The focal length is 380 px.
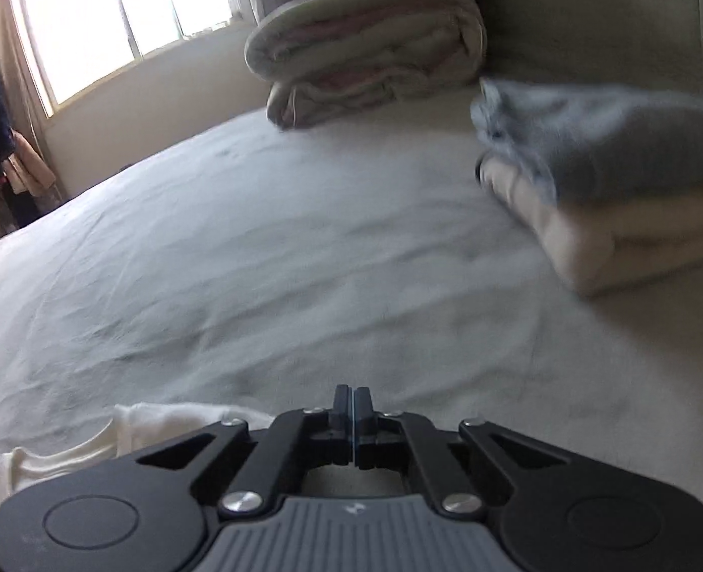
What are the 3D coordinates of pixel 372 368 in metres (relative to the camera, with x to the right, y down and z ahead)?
(0.012, 0.047, 0.210)

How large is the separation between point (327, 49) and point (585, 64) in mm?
490

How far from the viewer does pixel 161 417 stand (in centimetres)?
18.7

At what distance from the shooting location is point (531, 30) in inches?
22.63

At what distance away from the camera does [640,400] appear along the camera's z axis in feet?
0.472

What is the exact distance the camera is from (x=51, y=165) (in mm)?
1704

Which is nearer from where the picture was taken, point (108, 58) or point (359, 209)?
point (359, 209)

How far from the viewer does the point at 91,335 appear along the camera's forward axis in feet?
1.051

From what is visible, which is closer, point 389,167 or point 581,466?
point 581,466

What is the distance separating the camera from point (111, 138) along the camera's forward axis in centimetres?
178.7

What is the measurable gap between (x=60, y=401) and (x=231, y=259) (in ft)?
0.720

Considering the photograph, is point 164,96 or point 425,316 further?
point 164,96

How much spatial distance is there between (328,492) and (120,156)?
2375 mm

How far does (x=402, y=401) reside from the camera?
189 mm

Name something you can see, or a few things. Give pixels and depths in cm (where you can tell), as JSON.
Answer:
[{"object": "white garment", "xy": [173, 423], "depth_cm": 18.0}, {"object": "window", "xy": [113, 19]}, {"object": "sheet", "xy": [249, 246], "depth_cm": 36.5}]

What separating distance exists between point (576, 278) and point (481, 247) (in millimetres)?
88

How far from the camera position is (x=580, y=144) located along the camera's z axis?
163 mm

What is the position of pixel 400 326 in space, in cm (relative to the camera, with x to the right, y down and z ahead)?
(3.0, 2.5, 23.1)
